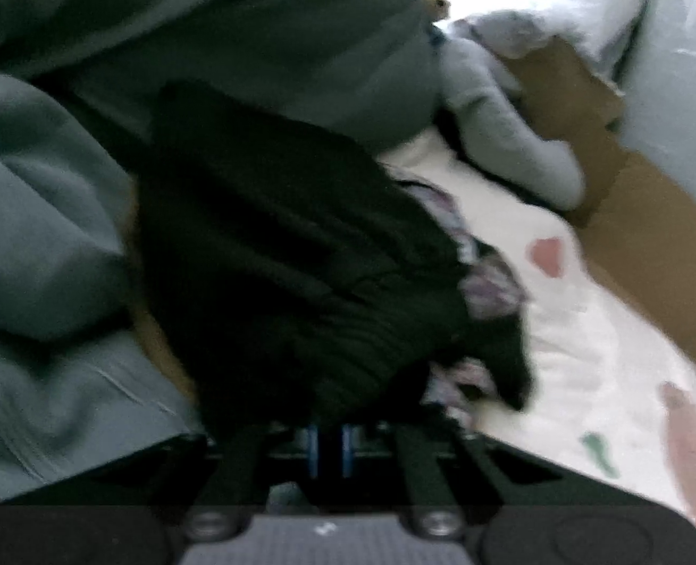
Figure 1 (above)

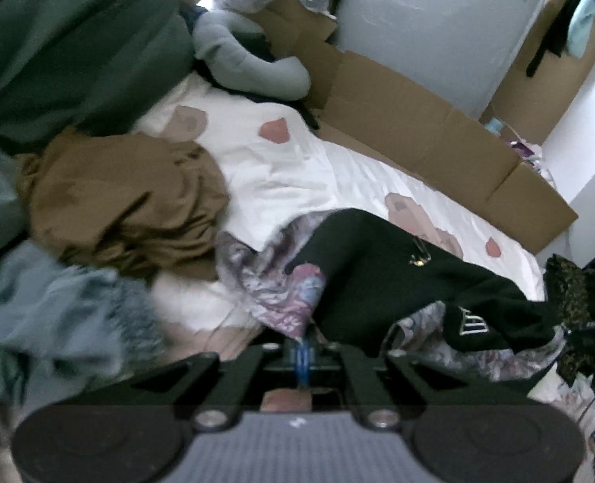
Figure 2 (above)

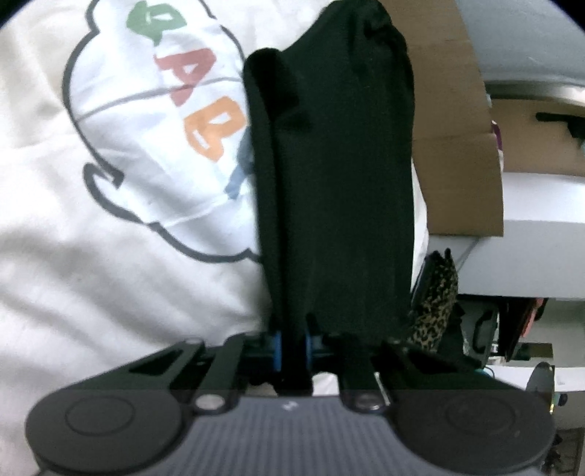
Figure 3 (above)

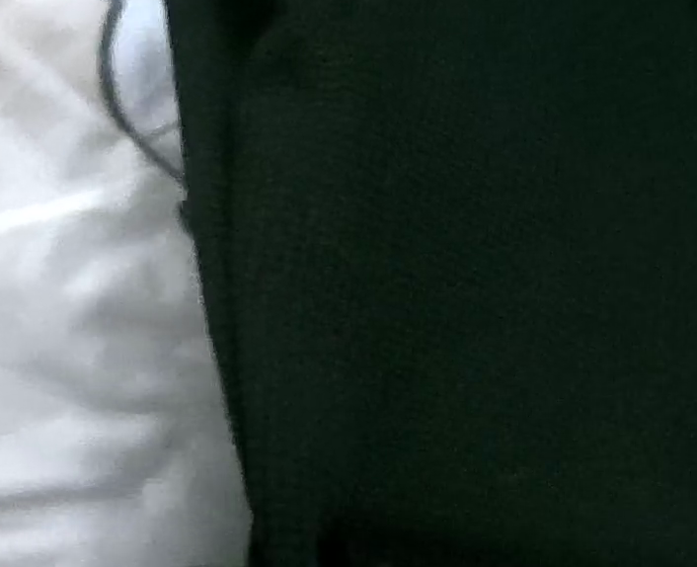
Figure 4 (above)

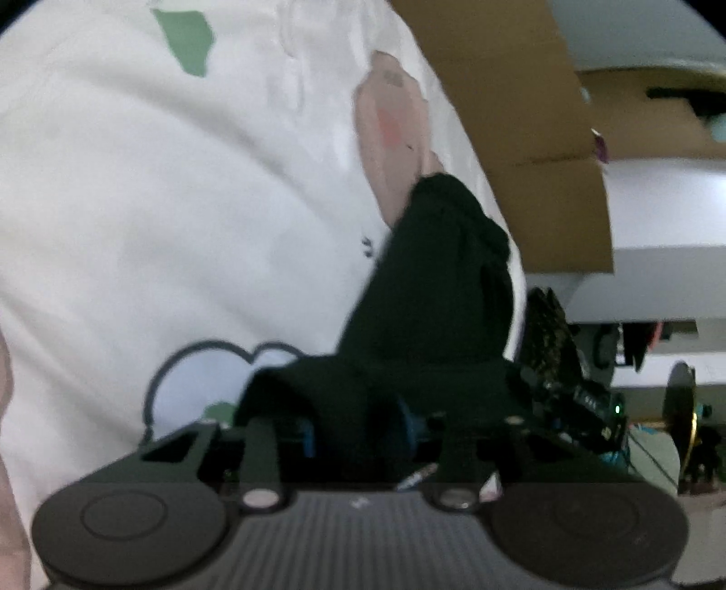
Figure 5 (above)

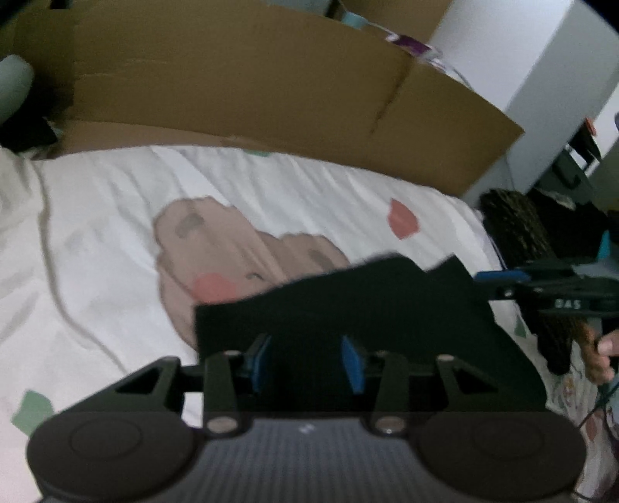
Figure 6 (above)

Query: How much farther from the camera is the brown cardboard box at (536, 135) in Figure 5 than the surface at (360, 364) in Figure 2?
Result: 35.2 cm
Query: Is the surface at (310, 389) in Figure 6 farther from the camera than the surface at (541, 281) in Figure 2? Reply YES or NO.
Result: NO
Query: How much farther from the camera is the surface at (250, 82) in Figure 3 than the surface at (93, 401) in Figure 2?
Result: 7.7 cm
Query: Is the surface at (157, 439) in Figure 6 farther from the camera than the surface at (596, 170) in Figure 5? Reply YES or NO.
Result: NO
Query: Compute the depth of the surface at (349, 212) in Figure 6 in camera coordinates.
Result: 36.1 cm
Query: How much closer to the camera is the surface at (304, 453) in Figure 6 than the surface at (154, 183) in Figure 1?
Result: 16.7 cm
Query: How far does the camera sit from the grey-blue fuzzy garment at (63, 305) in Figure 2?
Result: 18.2 cm
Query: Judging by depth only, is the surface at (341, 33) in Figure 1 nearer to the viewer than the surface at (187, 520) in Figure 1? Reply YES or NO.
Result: NO
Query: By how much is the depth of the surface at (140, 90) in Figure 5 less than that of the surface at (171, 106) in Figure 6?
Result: 25.6 cm
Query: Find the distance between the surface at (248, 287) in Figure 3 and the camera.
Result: 13.8 cm
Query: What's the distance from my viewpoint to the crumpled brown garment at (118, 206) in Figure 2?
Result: 27.9 cm
